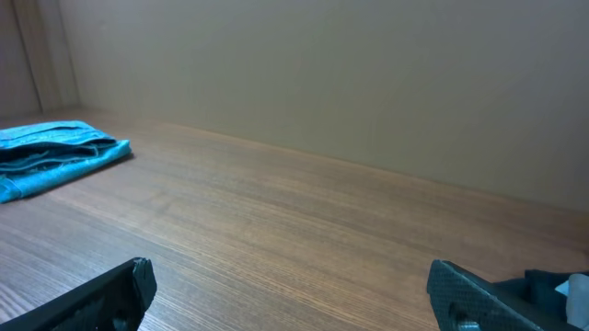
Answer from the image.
Where in the image can you see the wooden table?

(321, 221)

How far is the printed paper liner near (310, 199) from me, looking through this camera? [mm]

not in frame

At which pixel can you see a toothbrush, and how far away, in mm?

toothbrush not visible

How distant is the spot at (441, 287) from the spot at (309, 69)? [mm]

560

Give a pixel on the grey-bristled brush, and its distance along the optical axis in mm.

grey-bristled brush not found

Locate a plain beige wall and estimate the distance from the camera (mm).

(350, 74), 572 mm

